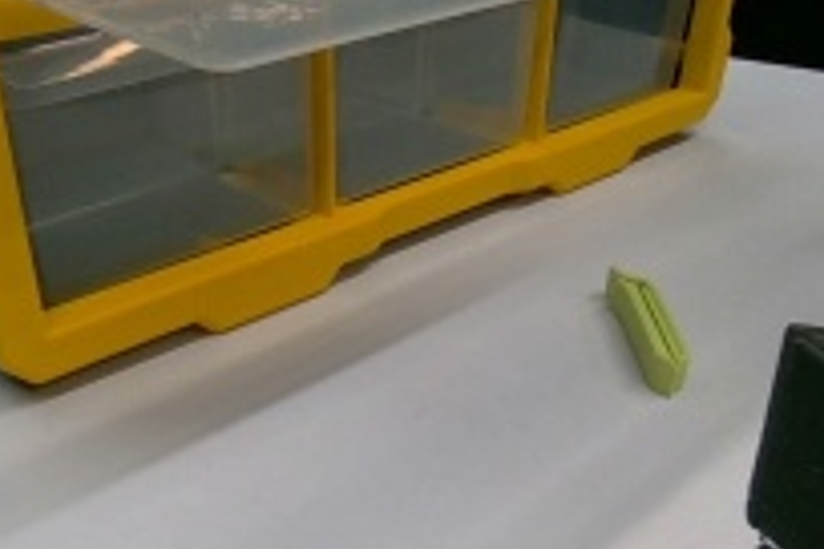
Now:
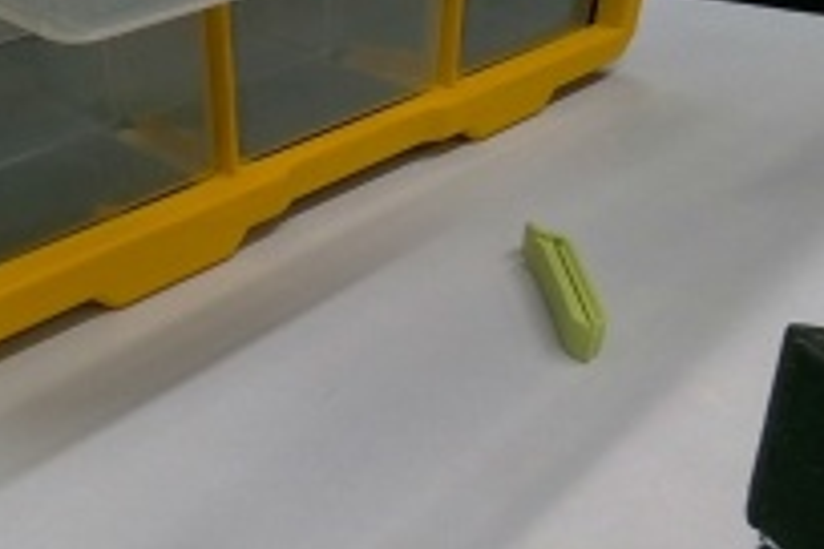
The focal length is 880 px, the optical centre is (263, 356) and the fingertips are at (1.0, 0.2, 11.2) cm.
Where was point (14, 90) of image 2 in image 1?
[131, 135]
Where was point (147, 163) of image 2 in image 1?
[249, 202]
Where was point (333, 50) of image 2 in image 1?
[424, 107]
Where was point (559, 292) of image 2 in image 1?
[643, 331]
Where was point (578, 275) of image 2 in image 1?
[662, 316]
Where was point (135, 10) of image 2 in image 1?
[274, 46]
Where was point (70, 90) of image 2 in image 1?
[179, 138]
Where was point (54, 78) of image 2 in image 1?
[166, 127]
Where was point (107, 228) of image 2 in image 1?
[212, 258]
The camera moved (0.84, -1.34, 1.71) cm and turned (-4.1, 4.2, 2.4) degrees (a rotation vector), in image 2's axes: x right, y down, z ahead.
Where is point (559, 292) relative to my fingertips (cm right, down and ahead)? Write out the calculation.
In image 1: (643, 331)
Lens distortion: small
Without the rotation = (643, 331) rotated by (4.1, -4.2, -2.4) degrees = (568, 255)
Parallax in y = 255 − 292 = -37 px
Pixels from centre = 255 − 356 = -101 px
Depth = (focal length × move down − pixels from centre × move ahead) / parallax = (880 × (-1.34) − (-101) × 1.71) / (-37) = (-1179.2 − (-172.71)) / (-37) = -1006.49 / (-37) = 27.2 cm
Right of the camera = (x − centre x) × depth / focal length = (559 − 263) × 27.2 / 880 = 9.1 cm
Down from the camera = (y − centre y) × depth / focal length = (292 − 356) × 27.2 / 880 = -2.0 cm
From the fingertips = (right, down, depth) − fingertips = (9.1, -2.0, 27.2) − (1.0, 0.2, 11.2) = (8.1, -2.2, 16.0) cm
Between the fingers? no
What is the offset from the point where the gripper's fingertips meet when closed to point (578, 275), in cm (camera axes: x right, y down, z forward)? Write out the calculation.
In image 1: (662, 316)
Lens distortion: small
Without the rotation = (662, 316) rotated by (4.1, -4.2, -2.4) degrees = (586, 240)
Parallax in y = 240 − 275 = -35 px
Pixels from centre = 240 − 356 = -116 px
Depth = (focal length × move down − pixels from centre × move ahead) / parallax = (880 × (-1.34) − (-116) × 1.71) / (-35) = (-1179.2 − (-198.36)) / (-35) = -980.84 / (-35) = 28.0 cm
Right of the camera = (x − centre x) × depth / focal length = (578 − 263) × 28.0 / 880 = 10.0 cm
Down from the camera = (y − centre y) × depth / focal length = (275 − 356) × 28.0 / 880 = -2.6 cm
From the fingertips = (right, down, depth) − fingertips = (10.0, -2.6, 28.0) − (1.0, 0.2, 11.2) = (9.0, -2.8, 16.8) cm
Between the fingers? no
